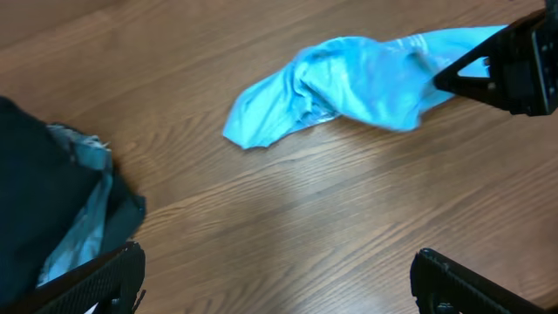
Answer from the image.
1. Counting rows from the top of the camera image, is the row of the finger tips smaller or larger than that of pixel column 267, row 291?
Smaller.
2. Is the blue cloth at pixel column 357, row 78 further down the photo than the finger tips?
No.
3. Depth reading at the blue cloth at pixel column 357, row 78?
About 41.6 cm.
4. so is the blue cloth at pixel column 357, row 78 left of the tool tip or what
No.
